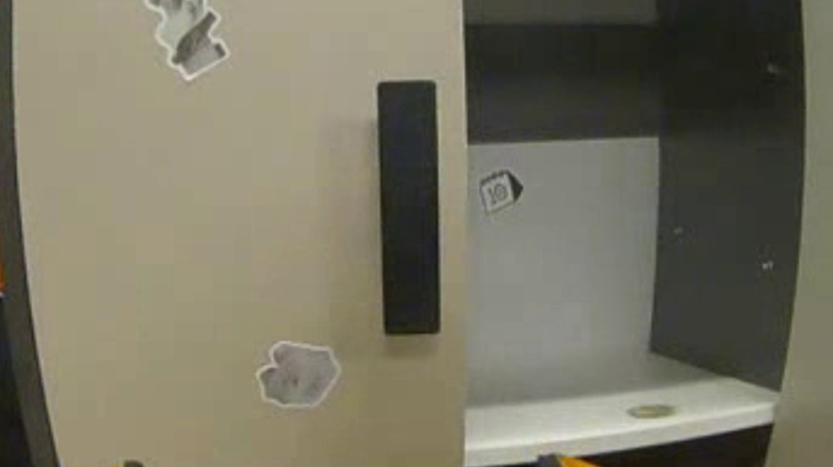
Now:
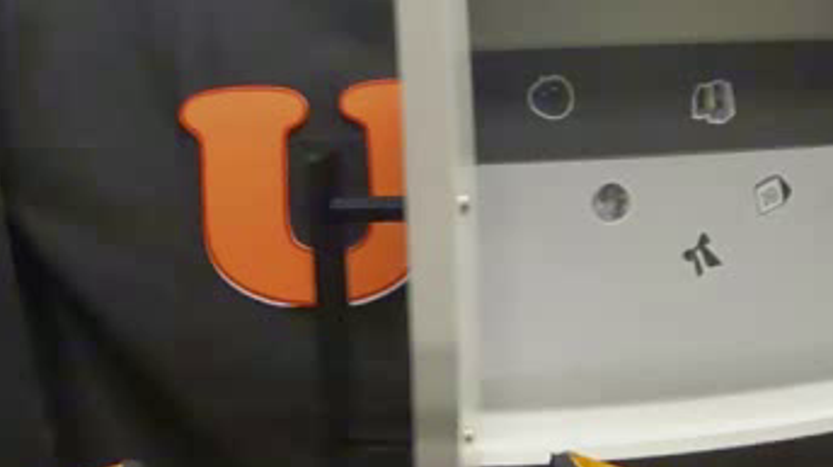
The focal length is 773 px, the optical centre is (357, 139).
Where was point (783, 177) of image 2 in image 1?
[512, 174]
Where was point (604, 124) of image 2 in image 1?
hidden
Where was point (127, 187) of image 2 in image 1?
out of view
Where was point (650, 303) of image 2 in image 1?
hidden
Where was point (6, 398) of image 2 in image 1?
out of view
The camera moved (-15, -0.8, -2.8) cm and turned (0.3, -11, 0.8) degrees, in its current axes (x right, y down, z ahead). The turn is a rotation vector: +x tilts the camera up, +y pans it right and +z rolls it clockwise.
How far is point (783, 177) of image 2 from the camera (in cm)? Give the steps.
Same point in image 1: (512, 174)
Lens distortion: too large to triangulate
Estimated depth ≈ 66.6 cm
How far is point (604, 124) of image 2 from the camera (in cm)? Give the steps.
Same point in image 1: hidden, so can't triangulate
Estimated depth ≈ 68.2 cm
